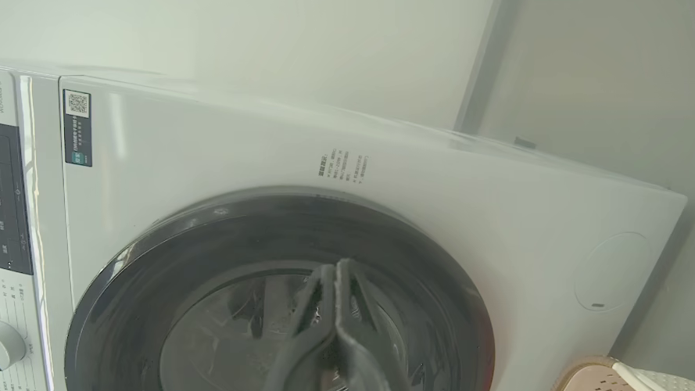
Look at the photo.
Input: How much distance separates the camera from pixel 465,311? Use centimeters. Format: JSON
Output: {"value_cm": 39.1}
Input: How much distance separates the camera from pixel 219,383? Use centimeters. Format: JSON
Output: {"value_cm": 47.3}
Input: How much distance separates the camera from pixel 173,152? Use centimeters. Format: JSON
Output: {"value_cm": 33.7}
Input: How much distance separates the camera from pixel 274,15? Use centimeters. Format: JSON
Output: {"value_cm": 79.7}
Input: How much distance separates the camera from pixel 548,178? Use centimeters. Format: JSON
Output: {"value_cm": 40.0}
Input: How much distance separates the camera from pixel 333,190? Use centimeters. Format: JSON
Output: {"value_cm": 36.6}
